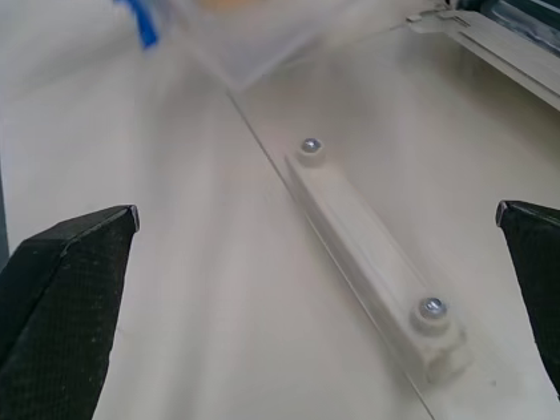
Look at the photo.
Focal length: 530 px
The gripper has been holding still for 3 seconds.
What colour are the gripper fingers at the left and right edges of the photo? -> Black
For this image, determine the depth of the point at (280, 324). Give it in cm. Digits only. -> 23.2
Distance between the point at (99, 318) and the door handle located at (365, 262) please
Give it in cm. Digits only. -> 15.7
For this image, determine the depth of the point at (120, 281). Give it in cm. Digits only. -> 9.7
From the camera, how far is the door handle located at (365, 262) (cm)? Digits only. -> 22.7
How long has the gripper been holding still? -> 3 seconds
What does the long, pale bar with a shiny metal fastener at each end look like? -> It looks like a handle fixed to the pale surface.
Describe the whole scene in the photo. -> A gripper's two dark fingers frame a pale, off-white surface with a matching bar attached to it by two shiny screws. A blurry see-through item with something tan and something blue near it is at the top, and part of a pale frame shows in the upper right corner.
